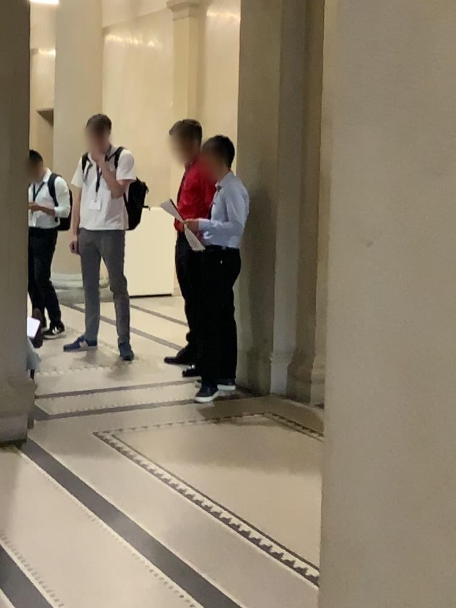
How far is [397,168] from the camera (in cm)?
144

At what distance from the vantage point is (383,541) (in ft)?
4.94

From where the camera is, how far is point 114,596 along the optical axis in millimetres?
3532

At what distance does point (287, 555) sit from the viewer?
3.92m

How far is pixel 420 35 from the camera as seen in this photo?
1368 millimetres

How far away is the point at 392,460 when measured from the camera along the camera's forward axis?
148 centimetres

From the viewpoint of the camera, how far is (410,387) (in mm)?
1439

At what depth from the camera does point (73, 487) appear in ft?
15.3

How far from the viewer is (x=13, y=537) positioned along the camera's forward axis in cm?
402

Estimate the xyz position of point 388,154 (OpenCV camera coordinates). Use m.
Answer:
(0.24, -0.22, 1.46)
